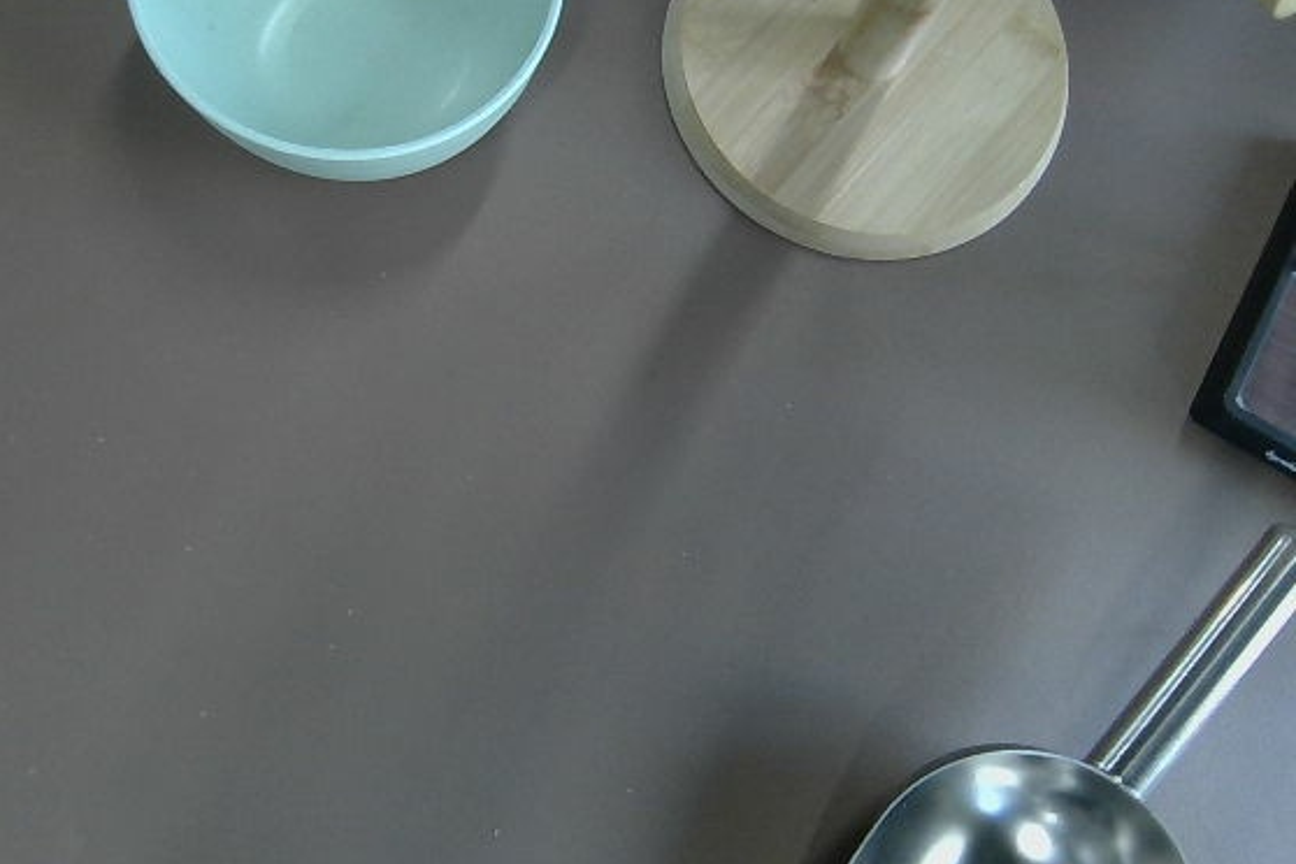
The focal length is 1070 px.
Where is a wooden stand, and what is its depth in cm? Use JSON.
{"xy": [865, 63], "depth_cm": 37.6}
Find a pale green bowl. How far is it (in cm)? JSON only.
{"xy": [354, 38], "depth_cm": 37.9}
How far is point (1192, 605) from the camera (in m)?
0.366
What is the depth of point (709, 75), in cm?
38.1
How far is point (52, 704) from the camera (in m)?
0.332
